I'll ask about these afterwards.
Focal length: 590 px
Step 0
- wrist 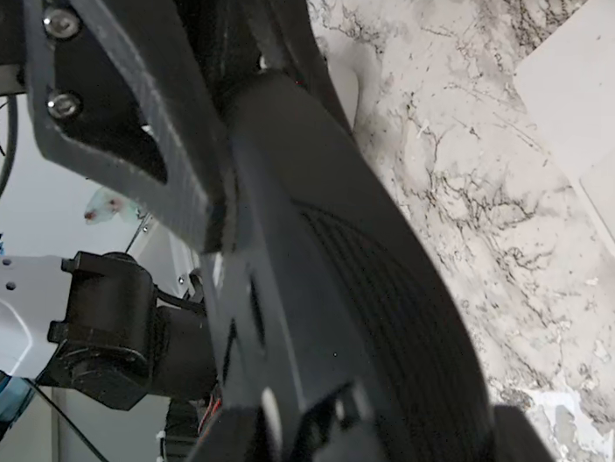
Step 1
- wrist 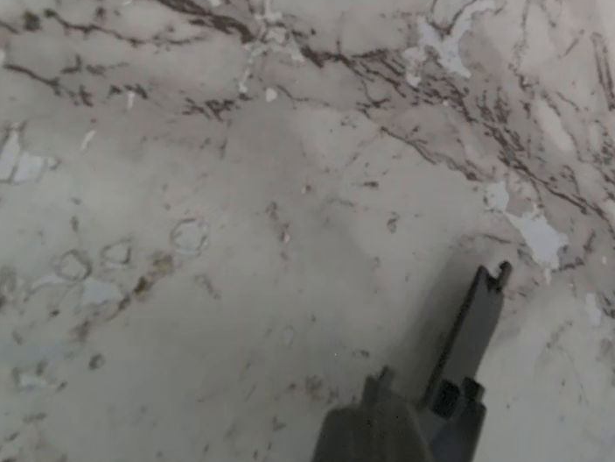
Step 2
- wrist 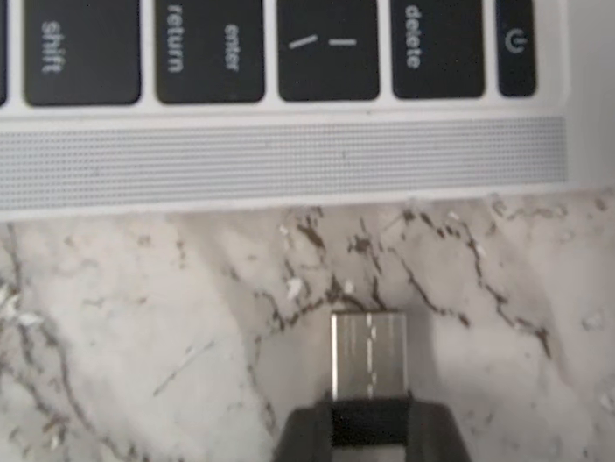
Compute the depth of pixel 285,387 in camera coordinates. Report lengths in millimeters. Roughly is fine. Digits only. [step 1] 123
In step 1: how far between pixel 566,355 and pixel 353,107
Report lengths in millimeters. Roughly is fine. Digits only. 91
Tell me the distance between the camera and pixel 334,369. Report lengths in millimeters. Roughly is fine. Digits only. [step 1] 128
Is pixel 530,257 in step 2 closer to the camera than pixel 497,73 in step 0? Yes
